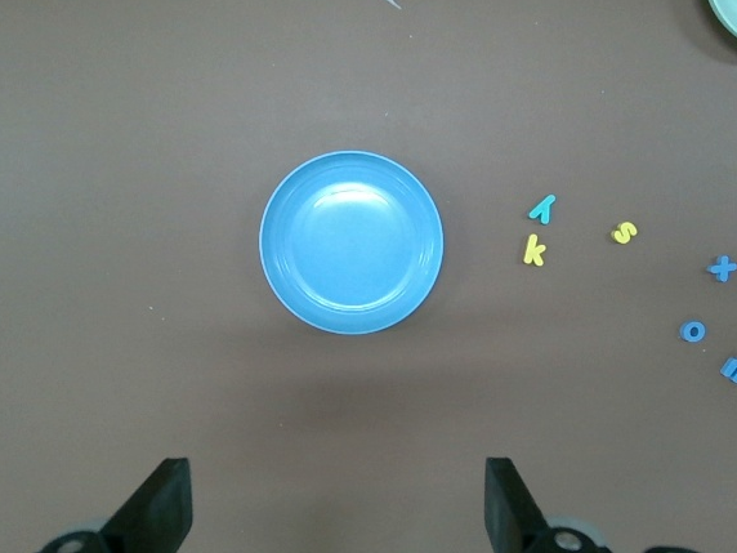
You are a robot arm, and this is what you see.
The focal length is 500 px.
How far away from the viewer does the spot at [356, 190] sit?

~54.6 centimetres

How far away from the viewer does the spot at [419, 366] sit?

~57.9 centimetres

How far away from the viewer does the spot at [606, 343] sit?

~57.6 centimetres

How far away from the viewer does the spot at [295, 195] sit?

~54.2 centimetres

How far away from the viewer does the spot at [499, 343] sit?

~57.5 centimetres

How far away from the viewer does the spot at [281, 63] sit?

~53.5 centimetres

